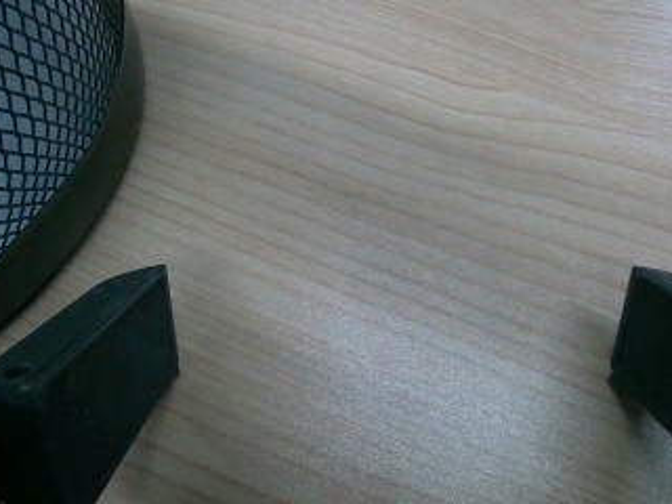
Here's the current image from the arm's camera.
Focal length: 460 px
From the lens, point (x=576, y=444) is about 3.7 inches away.
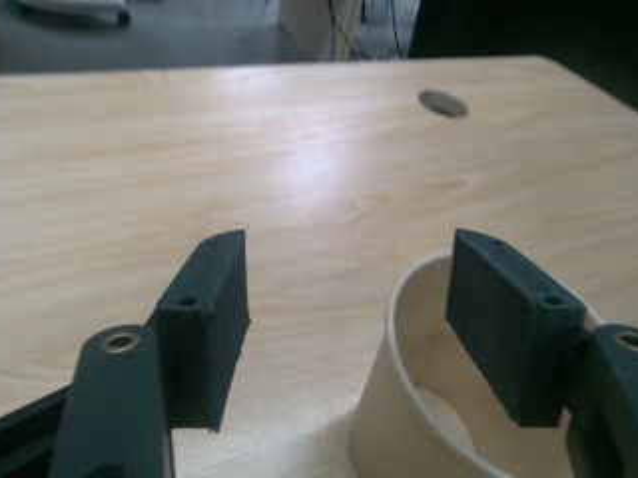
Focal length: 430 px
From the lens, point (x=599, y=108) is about 19.3 inches away.
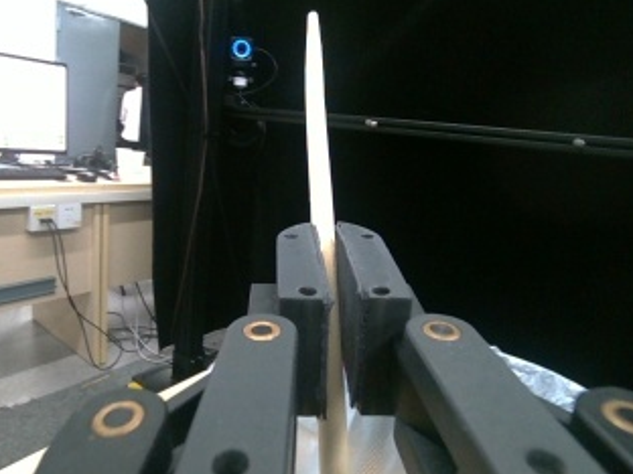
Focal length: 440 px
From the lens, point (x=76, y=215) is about 59.0 inches away.
